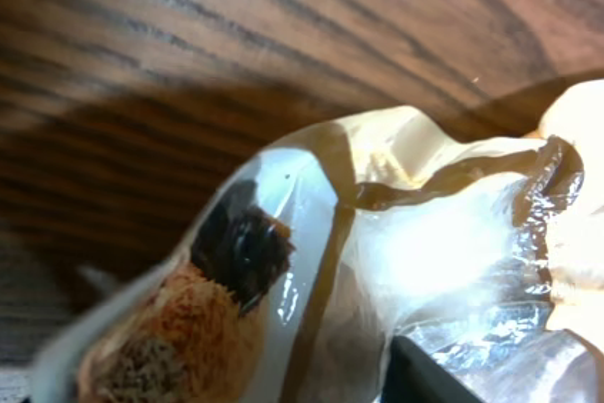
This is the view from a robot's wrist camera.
Q1. Check whether the packet at [497, 247] sits less than 1 inch away from the jaw tips.
A1. No

